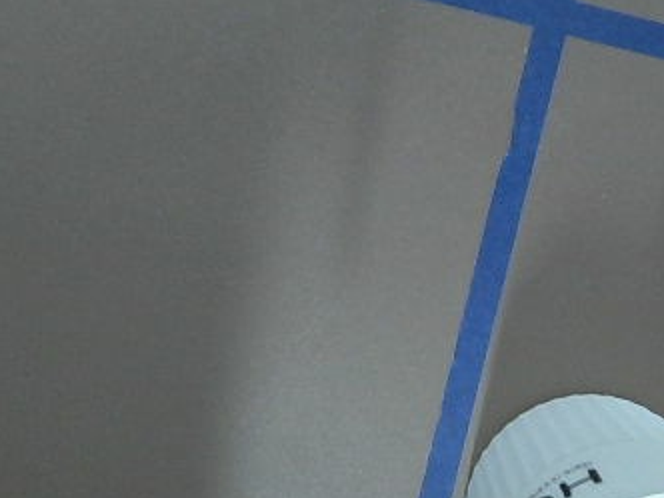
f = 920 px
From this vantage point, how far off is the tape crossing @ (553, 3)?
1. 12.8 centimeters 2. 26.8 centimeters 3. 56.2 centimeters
2

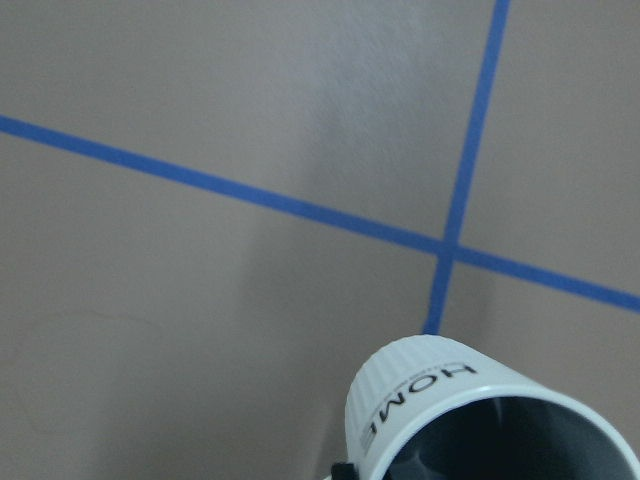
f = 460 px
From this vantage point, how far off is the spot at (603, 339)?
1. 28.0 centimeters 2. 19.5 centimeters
1

